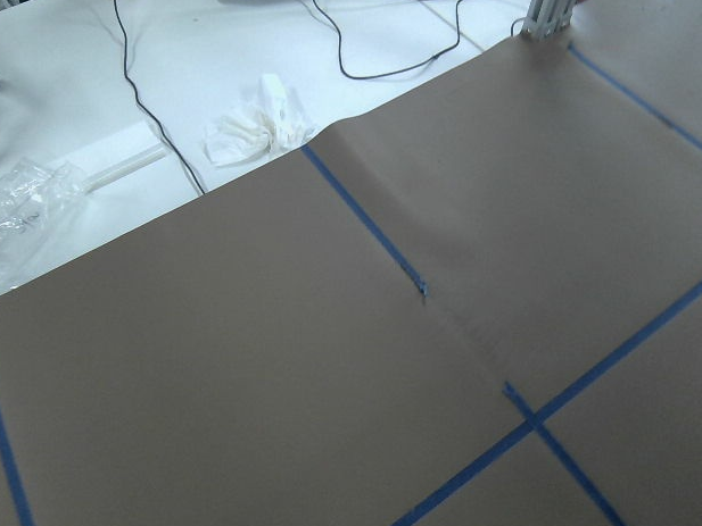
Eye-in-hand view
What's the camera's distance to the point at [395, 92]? 82.6 cm
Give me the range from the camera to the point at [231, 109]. 80.9 cm
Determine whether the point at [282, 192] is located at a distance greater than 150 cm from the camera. no
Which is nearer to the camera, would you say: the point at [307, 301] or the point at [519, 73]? the point at [307, 301]
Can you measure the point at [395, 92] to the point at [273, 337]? 48.2 cm
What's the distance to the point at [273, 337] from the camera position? 51.5 cm
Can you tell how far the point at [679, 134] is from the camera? 64.7 cm
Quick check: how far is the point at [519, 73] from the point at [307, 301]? 43.2 cm
